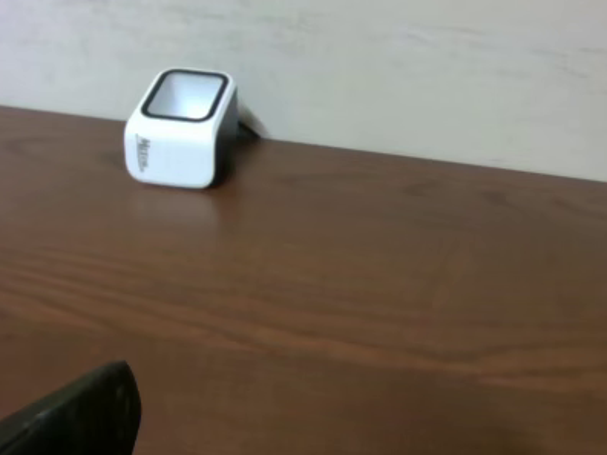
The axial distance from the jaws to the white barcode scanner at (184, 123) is 391 mm.
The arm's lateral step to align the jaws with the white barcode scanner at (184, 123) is 186 mm to the left.
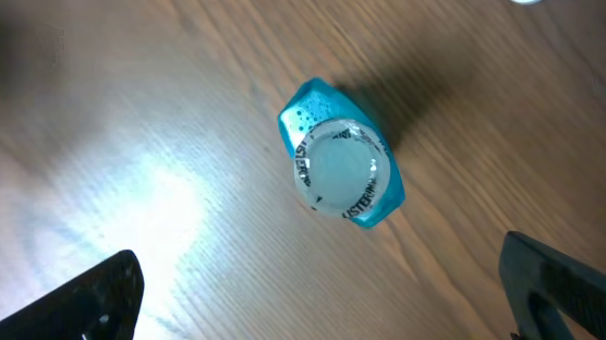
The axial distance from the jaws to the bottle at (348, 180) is 23 mm.
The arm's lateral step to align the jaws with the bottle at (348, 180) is 12 mm to the right.
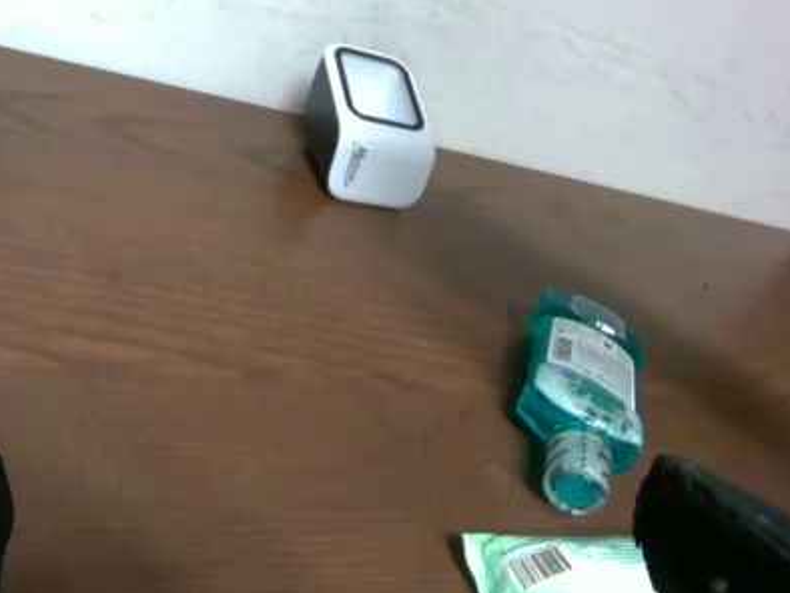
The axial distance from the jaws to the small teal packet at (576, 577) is 115 mm.
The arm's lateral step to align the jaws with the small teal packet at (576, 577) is 108 mm to the right.
